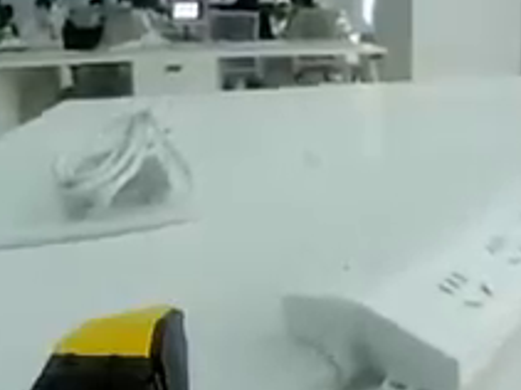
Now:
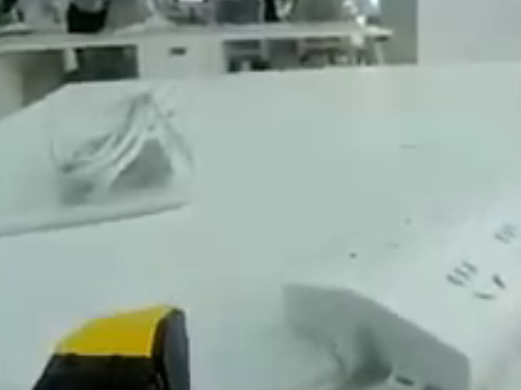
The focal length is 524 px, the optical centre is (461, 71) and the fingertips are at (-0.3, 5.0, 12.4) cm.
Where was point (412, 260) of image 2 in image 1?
[404, 270]
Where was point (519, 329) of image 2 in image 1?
[509, 336]
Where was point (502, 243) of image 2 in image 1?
[491, 253]
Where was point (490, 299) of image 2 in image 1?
[478, 307]
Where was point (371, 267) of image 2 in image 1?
[365, 278]
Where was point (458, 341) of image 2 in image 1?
[449, 348]
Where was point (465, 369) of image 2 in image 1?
[455, 373]
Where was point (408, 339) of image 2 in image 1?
[402, 346]
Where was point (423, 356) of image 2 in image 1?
[416, 362]
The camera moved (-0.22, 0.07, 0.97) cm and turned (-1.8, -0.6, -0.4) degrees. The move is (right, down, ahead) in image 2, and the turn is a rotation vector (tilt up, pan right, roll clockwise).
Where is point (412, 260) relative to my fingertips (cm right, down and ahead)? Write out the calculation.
In image 1: (404, 270)
Lens distortion: too large to triangulate
Depth by eye ≈ 21.1 cm
Right of the camera ≈ -2.1 cm
Down from the camera ≈ 8.0 cm
From the fingertips = (right, down, depth) - fingertips = (-2.1, 8.0, 21.1) - (-0.3, 5.0, 12.4) = (-1.8, 3.0, 8.7) cm
Would the fingertips close on that exact spot? no
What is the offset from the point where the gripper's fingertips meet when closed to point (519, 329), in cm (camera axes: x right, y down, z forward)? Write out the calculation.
In image 1: (509, 336)
Lens distortion: too large to triangulate
Depth by eye ≈ 19.9 cm
Right of the camera ≈ 2.4 cm
Down from the camera ≈ 10.8 cm
From the fingertips = (right, down, depth) - fingertips = (2.4, 10.8, 19.9) - (-0.3, 5.0, 12.4) = (2.7, 5.8, 7.5) cm
Would the fingertips close on that exact spot? no
